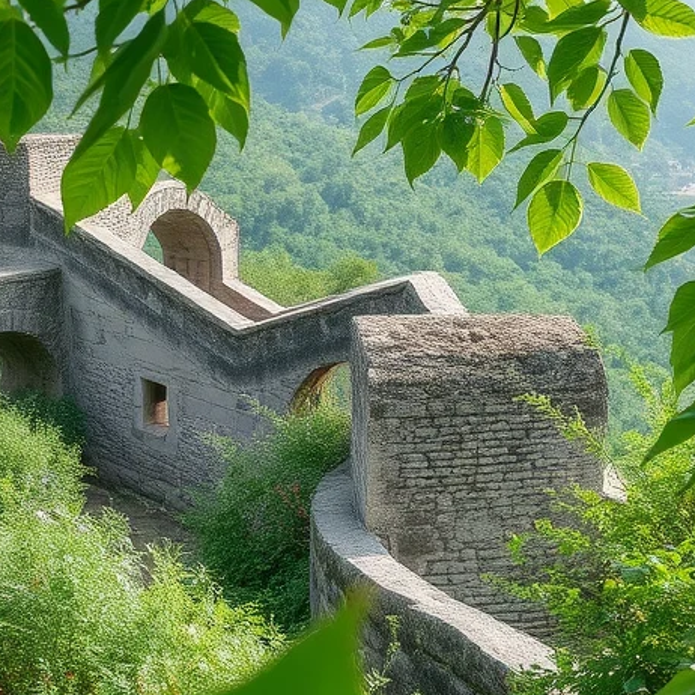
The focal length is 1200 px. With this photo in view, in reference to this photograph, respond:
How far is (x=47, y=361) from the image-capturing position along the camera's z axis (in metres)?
15.3

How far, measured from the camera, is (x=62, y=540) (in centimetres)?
482

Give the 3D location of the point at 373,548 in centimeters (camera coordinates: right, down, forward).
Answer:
(16, 125, 744)

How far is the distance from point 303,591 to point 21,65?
8.29 meters

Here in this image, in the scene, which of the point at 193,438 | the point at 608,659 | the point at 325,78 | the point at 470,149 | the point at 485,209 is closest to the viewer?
the point at 470,149

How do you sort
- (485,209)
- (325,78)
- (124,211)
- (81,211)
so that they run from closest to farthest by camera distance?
(81,211), (124,211), (485,209), (325,78)

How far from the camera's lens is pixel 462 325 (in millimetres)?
8205

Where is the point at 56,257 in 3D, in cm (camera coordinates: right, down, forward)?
(-370, -114, 1508)

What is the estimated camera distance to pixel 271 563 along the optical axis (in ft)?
31.6

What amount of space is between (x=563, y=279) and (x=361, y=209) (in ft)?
29.8

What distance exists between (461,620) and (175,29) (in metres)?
4.36

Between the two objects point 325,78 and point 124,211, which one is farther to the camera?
point 325,78

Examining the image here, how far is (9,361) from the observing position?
1593 centimetres

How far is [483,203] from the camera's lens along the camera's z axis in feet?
134

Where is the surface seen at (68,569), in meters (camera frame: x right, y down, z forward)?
(-1.08, 0.86, 4.54)

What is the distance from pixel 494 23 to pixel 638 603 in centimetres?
180

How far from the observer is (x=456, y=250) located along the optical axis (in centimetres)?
3707

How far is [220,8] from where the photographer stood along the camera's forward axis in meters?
1.56

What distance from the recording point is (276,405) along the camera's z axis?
12169 mm

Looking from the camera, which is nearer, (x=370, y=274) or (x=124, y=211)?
(x=124, y=211)

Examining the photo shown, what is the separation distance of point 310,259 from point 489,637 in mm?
32815

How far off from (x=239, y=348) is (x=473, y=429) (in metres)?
5.01

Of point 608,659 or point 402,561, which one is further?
point 402,561
